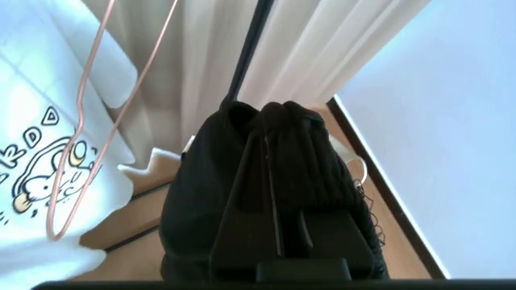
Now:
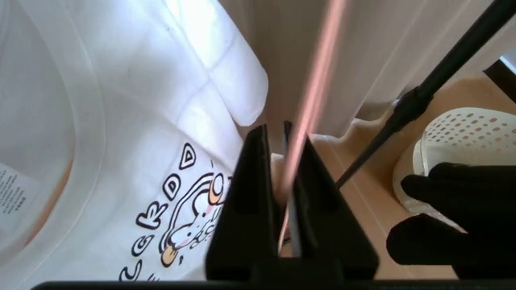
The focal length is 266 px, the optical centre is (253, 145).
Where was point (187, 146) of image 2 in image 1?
[51, 108]
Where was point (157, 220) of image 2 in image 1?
[14, 161]
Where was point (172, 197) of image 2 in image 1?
[31, 146]
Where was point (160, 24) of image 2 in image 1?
[35, 15]
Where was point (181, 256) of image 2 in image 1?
[35, 210]
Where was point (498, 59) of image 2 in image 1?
[333, 96]
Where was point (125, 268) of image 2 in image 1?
out of view
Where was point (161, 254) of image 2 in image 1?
[13, 199]
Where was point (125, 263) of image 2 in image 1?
out of view
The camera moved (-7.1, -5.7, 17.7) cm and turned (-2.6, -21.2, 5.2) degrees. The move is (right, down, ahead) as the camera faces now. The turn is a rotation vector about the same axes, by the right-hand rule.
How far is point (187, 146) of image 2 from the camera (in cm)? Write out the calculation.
Match in image 1: (51, 108)
Lens distortion: small
With the camera's turn undone = (51, 108) rotated by (2.6, 21.2, -5.2) degrees = (174, 114)
Shift in y = 114 - 146 = -32 px
Pixels from centre = 114 - 145 = -31 px
Depth = (focal length · move down - pixels from centre · move ahead) / shift = (266 · (-5.7) - (-31) · 17.7) / (-32) = (-1516.2 - (-548.7)) / (-32) = -967.5 / (-32) = 30.2 cm
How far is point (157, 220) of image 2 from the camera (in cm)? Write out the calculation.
Match in image 1: (14, 161)
Lens distortion: small
With the camera's turn undone = (14, 161) rotated by (2.6, 21.2, -5.2) degrees = (154, 160)
Shift in y = 160 - 220 = -60 px
Pixels from centre = 160 - 145 = 15 px
Depth = (focal length · move down - pixels from centre · move ahead) / shift = (266 · (-5.7) - 15 · 17.7) / (-60) = (-1516.2 - 265.5) / (-60) = -1781.7 / (-60) = 29.7 cm
